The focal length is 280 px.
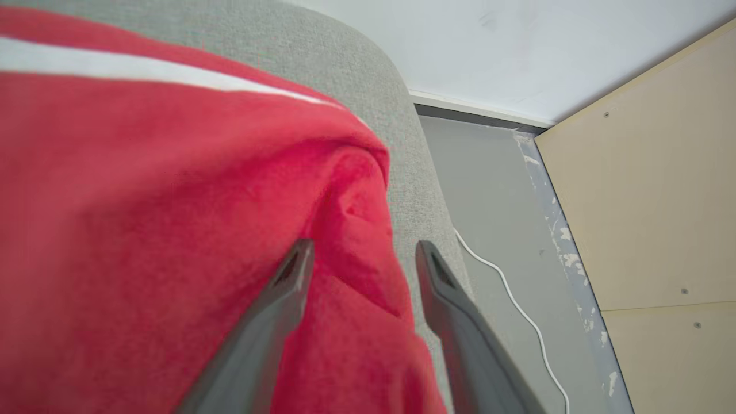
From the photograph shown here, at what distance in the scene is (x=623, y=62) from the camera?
645 millimetres

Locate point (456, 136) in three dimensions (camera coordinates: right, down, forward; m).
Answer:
(0.264, -0.209, 0.835)

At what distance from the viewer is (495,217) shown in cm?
79.6

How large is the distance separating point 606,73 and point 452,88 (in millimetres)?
409

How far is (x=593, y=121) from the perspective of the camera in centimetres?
83.6

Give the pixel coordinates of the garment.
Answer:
[144, 202]

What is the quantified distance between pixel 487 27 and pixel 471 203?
444 mm

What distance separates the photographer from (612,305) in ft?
2.385

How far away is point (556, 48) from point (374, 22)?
39.7 centimetres

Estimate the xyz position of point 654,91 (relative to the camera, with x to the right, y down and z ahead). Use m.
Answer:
(0.730, -0.294, 0.682)

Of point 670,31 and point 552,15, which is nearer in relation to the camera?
point 552,15

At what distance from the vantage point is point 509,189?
0.865 meters

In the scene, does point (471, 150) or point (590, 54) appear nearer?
point (590, 54)

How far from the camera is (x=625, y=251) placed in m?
0.718

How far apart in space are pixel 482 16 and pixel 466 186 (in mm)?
432

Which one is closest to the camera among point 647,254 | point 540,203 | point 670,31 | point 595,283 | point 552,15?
point 552,15

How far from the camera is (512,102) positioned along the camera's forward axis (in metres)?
0.751

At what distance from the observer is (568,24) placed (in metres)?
0.505
